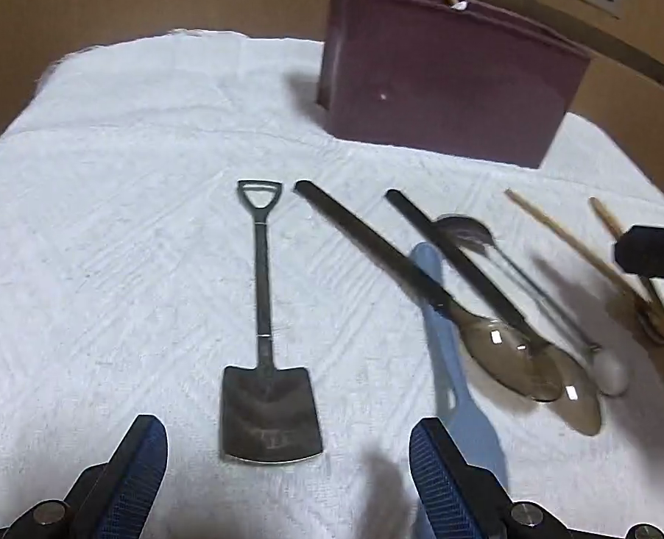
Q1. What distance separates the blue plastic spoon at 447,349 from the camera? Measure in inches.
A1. Around 6.8 inches

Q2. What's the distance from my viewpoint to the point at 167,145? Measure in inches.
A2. Around 9.9 inches

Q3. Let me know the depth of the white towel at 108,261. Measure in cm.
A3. Around 17.9 centimetres

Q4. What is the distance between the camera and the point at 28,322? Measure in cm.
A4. Around 14.8 centimetres

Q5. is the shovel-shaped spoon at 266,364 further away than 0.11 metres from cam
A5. Yes

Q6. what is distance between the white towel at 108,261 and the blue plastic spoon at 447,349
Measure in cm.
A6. Around 14.6 centimetres

